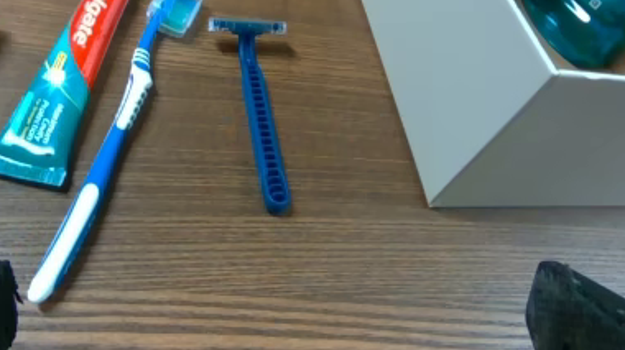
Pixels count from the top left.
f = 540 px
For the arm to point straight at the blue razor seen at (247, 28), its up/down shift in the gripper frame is 23 millimetres down.
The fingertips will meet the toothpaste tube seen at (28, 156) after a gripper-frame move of 102 millimetres left, 47 millimetres down and 117 millimetres forward.
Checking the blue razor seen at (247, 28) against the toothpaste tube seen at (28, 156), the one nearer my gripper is the toothpaste tube.
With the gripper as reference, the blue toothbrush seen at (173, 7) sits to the left.
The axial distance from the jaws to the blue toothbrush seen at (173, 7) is 215 millimetres.
